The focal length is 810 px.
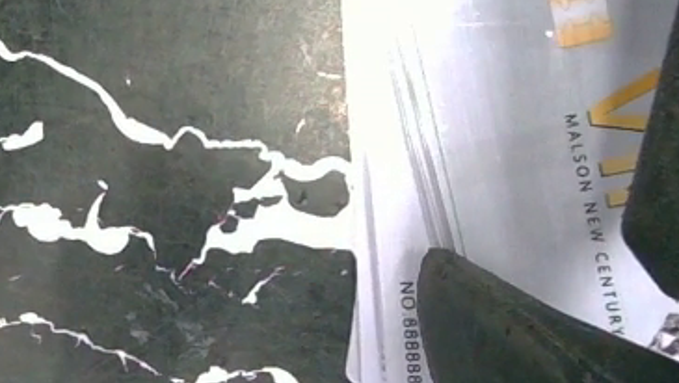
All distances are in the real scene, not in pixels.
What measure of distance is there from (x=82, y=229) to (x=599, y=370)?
120 millimetres

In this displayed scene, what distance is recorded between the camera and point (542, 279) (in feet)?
0.51

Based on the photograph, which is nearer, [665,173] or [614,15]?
[665,173]

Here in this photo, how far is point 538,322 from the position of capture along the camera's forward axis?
0.11 m

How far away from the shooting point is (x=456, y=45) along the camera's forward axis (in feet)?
0.51

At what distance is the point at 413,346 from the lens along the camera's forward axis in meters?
0.16

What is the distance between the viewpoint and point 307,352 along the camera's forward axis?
0.17 meters

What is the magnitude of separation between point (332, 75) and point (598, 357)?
0.09 m

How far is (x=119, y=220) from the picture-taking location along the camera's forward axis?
0.17 m

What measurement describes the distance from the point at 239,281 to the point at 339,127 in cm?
3.9

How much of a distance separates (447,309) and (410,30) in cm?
5.4

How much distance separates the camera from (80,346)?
0.586 feet

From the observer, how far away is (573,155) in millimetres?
154

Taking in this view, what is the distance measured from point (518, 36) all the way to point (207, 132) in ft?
0.21

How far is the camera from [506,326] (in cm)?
11.1

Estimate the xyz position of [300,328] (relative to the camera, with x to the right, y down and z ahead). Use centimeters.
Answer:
(-0.9, 2.9, 17.2)

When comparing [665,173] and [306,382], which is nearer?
[665,173]

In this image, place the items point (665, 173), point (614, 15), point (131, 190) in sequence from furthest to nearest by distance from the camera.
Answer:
point (131, 190), point (614, 15), point (665, 173)

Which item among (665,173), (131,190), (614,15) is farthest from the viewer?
(131,190)

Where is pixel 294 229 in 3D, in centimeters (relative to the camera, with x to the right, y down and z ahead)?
(-1.0, 0.8, 17.0)

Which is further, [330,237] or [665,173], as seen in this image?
[330,237]

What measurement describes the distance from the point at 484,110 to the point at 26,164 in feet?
0.33

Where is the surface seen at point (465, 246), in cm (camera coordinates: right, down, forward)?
(2.3, 1.0, 15.9)
